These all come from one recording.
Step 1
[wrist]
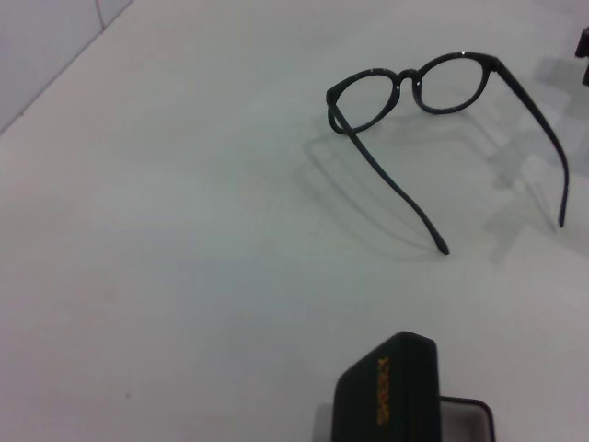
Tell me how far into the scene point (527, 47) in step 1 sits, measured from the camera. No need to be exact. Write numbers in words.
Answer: Twenty-two inches
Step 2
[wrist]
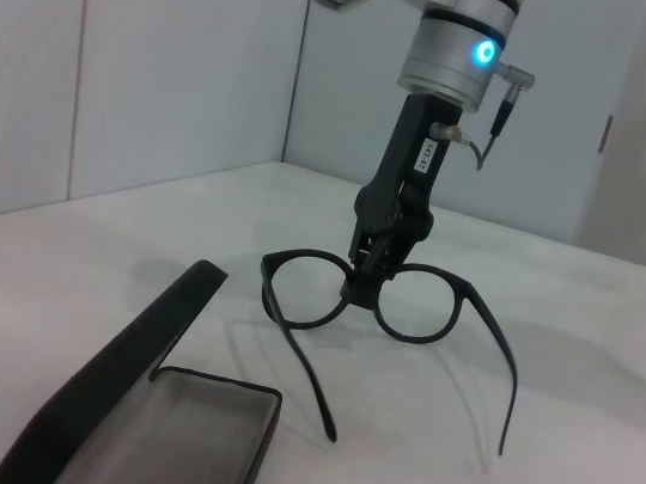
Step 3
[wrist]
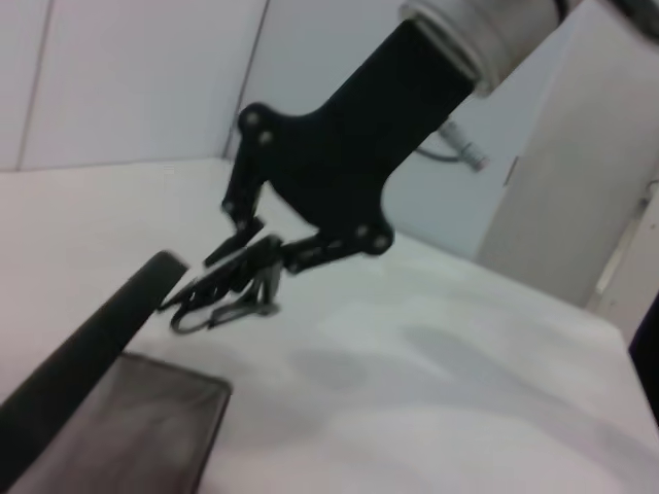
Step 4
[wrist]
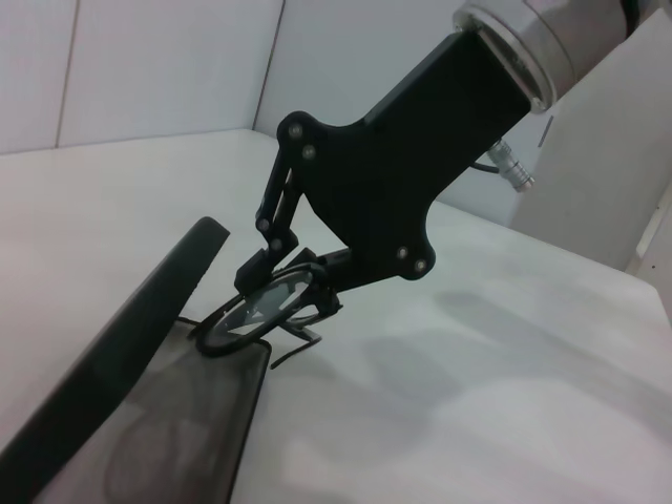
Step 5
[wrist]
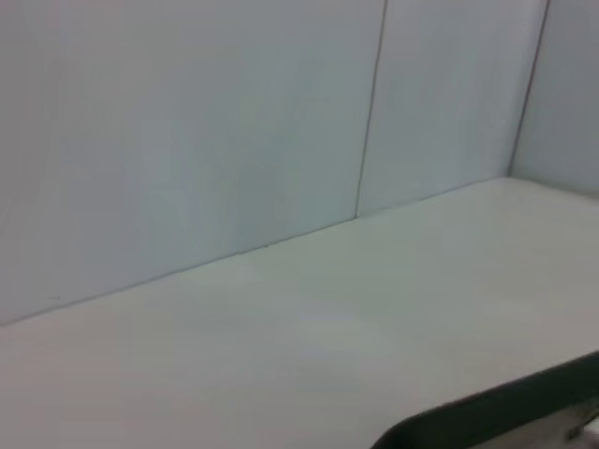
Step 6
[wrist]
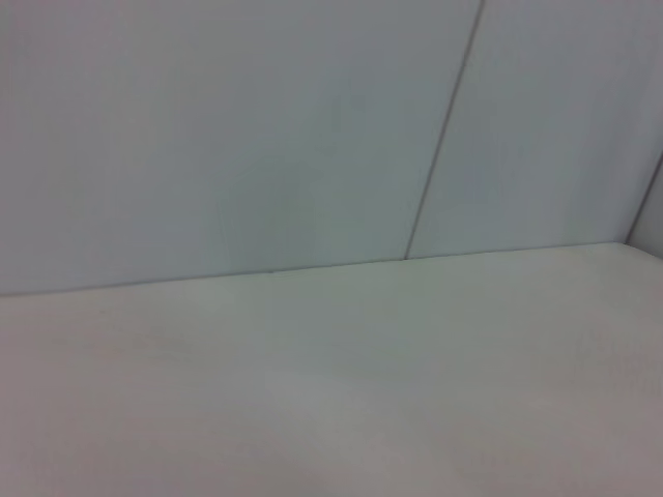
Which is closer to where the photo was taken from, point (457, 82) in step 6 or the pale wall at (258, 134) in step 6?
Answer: The pale wall at (258, 134) in step 6
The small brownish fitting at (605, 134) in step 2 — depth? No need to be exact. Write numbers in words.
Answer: Thirty-three inches
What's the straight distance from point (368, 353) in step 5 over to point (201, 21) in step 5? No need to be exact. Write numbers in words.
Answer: Ten inches
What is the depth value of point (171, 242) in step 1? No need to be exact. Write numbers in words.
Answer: Fifteen inches
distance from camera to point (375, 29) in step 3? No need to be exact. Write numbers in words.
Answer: Thirty-three inches
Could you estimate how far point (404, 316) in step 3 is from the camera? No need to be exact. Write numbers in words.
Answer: Twenty-three inches
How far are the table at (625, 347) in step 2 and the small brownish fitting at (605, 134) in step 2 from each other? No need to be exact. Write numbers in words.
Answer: Fourteen inches
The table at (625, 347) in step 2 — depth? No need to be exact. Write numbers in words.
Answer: Twenty-three inches
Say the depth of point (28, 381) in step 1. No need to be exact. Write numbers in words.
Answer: Thirteen inches
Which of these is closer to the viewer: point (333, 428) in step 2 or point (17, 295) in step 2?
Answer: Point (333, 428) in step 2
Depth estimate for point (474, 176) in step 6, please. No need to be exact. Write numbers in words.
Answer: Twenty-two inches
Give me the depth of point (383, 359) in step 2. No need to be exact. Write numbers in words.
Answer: Nineteen inches
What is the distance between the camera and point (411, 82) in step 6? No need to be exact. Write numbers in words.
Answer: Eighteen inches
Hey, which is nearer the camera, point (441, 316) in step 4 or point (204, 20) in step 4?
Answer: Point (441, 316) in step 4
